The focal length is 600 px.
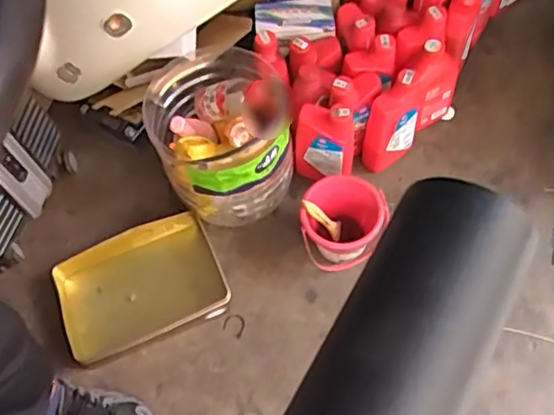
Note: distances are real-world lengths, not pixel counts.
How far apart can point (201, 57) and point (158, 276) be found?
0.444 meters

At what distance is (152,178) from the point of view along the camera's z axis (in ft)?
4.265

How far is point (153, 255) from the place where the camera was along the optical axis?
1.250 m

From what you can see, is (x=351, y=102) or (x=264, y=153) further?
(x=351, y=102)

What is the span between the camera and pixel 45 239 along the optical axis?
4.159 ft

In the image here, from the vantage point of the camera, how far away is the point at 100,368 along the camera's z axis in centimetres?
114.3

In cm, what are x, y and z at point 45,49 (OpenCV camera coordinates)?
(-47.3, -32.3, 124.8)

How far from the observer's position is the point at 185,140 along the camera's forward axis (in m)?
1.134

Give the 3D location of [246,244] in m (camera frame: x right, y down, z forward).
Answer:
(-0.066, 0.080, 1.309)

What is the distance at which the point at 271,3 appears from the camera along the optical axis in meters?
1.255

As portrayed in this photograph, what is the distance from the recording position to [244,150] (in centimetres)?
103.1

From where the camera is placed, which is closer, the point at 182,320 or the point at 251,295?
the point at 182,320

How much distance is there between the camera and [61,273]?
1225 millimetres

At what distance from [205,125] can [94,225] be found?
34.5cm

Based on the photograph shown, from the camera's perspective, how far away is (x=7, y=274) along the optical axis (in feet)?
4.139

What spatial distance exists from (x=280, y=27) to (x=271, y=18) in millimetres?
39

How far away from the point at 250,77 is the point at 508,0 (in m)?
0.751

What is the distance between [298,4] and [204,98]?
307 mm

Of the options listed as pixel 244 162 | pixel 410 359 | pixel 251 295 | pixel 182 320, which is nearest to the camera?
pixel 410 359

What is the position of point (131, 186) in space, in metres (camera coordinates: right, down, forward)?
(-0.315, -0.046, 1.320)

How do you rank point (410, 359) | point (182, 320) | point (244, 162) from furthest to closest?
point (182, 320) > point (244, 162) > point (410, 359)

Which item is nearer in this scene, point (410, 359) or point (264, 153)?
point (410, 359)

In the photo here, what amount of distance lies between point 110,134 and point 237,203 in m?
0.365
